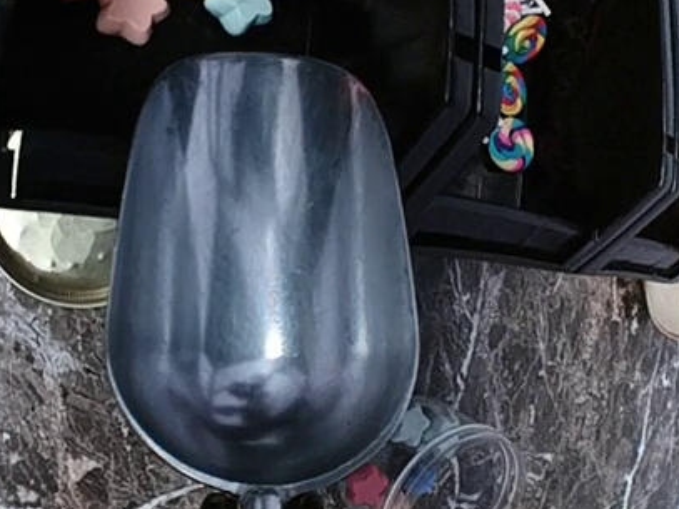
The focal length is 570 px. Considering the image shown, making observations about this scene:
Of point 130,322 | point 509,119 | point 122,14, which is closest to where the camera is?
point 130,322

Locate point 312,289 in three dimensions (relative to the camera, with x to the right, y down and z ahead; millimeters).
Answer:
(-5, 6, 97)

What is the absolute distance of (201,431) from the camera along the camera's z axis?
0.287ft

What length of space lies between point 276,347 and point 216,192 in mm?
30

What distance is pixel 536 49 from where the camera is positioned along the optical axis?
0.248 meters

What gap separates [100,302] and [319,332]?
0.507 ft

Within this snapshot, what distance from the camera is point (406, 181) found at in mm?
162

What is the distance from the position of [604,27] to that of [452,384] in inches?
8.24

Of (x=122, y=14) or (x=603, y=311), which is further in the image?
(x=603, y=311)

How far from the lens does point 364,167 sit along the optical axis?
4.37 inches

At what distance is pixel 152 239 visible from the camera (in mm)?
99

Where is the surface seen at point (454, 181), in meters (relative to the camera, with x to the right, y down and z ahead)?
(0.051, -0.032, 0.247)

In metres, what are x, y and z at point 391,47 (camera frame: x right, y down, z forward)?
(0.016, -0.061, 0.162)

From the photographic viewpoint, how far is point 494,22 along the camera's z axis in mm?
145

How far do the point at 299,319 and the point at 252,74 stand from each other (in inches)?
1.95

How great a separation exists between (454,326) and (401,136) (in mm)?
185

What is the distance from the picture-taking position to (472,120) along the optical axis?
0.146m

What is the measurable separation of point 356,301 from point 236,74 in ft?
0.165

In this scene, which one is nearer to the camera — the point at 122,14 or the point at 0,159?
the point at 0,159

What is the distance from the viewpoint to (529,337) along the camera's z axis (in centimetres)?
35.6

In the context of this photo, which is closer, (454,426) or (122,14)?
(122,14)

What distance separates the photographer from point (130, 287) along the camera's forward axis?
0.097 m

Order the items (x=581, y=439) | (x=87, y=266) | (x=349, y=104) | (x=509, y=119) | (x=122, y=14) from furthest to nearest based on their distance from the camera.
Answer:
(x=581, y=439), (x=509, y=119), (x=87, y=266), (x=122, y=14), (x=349, y=104)
